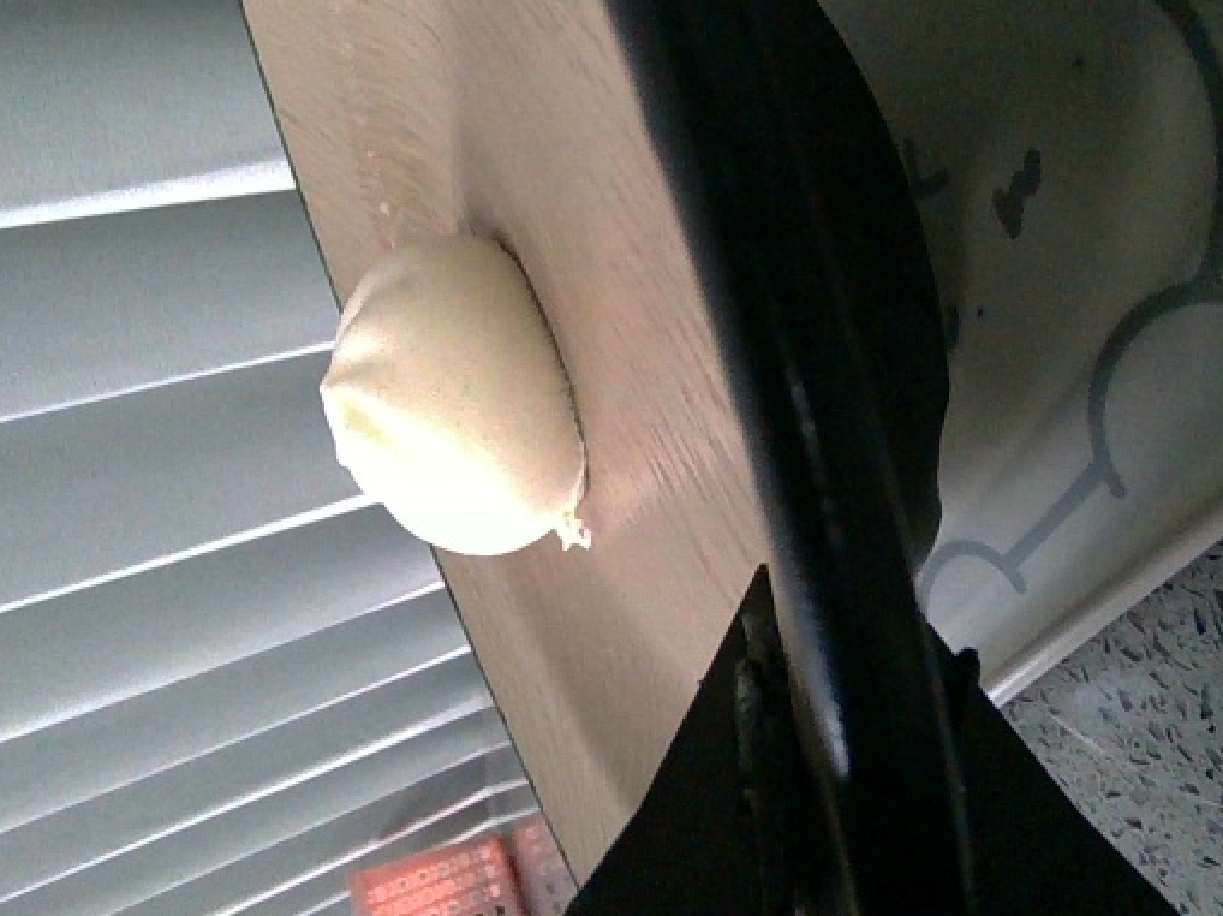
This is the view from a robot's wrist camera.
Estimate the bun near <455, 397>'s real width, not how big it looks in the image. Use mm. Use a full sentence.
The real width of the bun near <455, 397> is roughly 42 millimetres.
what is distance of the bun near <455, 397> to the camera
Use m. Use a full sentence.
The bun near <455, 397> sits 0.16 metres from the camera.
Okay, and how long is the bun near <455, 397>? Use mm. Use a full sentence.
The real-world length of the bun near <455, 397> comes to approximately 59 millimetres.
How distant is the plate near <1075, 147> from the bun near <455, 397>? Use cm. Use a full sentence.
The Euclidean distance from the bun near <455, 397> to the plate near <1075, 147> measures 11 centimetres.
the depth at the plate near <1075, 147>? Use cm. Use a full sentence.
Looking through the camera, the plate near <1075, 147> is about 10 centimetres away.
